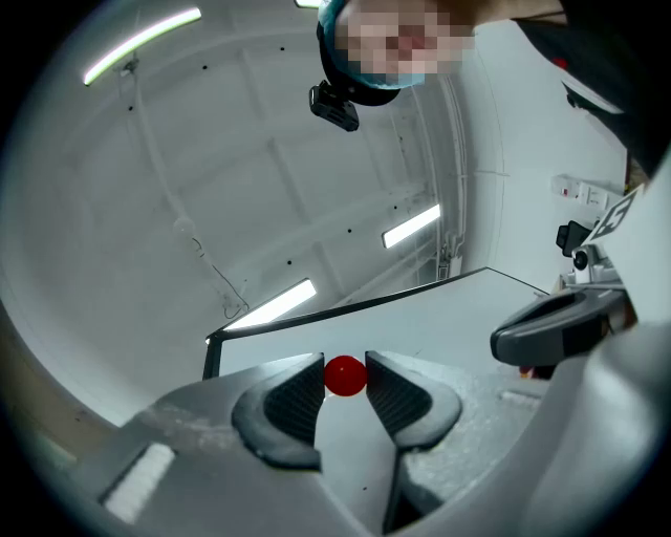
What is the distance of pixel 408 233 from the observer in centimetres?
192.7

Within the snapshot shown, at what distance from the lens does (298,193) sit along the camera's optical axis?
204.5cm

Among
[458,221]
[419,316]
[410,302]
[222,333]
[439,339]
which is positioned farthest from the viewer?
[458,221]

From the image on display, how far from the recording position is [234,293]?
136.4cm

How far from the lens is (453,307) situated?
0.325m

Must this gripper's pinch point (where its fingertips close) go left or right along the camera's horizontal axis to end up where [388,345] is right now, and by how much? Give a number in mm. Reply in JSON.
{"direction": "right", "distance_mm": 65}

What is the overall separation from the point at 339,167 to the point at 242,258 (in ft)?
6.397

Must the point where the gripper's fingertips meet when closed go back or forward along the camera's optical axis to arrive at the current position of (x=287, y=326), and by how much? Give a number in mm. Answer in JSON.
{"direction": "forward", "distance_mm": 138}

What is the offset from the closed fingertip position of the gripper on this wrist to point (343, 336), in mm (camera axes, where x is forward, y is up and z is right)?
(128, -48, -3)

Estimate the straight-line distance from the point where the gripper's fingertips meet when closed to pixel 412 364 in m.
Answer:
0.049

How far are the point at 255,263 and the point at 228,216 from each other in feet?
2.381

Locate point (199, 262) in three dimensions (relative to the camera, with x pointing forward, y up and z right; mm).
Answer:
(1118, 78, -1222)

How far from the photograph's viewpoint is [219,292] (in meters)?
1.339

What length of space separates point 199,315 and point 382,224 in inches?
130.25

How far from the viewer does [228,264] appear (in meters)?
1.892

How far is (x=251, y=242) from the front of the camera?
6.450 feet

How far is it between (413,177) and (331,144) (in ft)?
6.081

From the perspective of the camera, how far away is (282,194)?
1.968 meters

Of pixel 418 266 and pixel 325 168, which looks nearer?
pixel 325 168

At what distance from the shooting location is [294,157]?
1.857 meters

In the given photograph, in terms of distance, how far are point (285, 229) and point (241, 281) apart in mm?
966

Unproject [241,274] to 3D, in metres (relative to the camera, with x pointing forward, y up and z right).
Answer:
(1.983, -0.037, -1.355)

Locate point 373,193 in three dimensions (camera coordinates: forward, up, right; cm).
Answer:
(258.9, 137.5, 59.4)

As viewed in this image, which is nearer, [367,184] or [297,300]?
[297,300]

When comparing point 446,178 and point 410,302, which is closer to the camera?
point 410,302

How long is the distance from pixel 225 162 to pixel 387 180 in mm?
2568

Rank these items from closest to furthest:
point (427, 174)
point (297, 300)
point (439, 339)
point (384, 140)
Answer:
1. point (439, 339)
2. point (297, 300)
3. point (384, 140)
4. point (427, 174)
